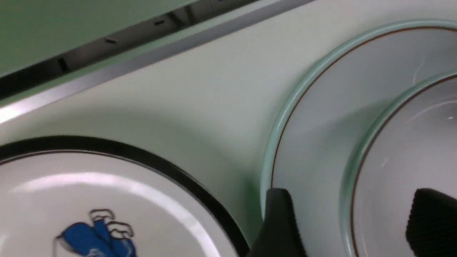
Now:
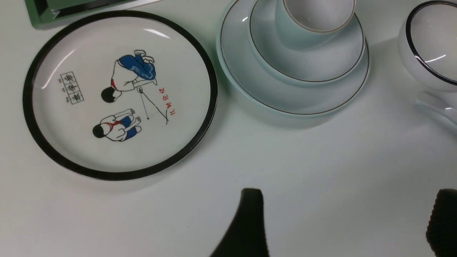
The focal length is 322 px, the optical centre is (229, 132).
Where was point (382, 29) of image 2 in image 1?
out of view
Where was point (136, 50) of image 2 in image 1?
[76, 222]
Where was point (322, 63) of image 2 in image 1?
out of view
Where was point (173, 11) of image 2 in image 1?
[163, 91]
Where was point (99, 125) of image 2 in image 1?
out of view
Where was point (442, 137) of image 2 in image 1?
out of view
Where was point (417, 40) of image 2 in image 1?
out of view
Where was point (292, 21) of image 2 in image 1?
out of view
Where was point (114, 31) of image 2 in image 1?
[13, 184]
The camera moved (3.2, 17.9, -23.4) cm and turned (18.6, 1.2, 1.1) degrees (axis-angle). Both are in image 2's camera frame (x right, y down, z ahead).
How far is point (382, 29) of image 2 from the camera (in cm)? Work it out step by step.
Same point in image 1: out of view, so can't triangulate
Depth by eye ≈ 42.4 cm
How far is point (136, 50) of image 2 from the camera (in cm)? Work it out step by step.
Same point in image 1: (76, 222)
Lens distortion: small
With the camera's turn undone = (76, 222) rotated by (-18.6, -1.2, -1.1) degrees = (44, 357)
Disparity in y = 357 − 50 = 307 px
Pixels from centre = 357 − 132 = 225 px
Depth = (focal length × move down − pixels from centre × move ahead) / disparity = (322 × 17.9 − 225 × (-23.4)) / 307 = (5763.8 − (-5265)) / 307 = 11028.8 / 307 = 35.9 cm
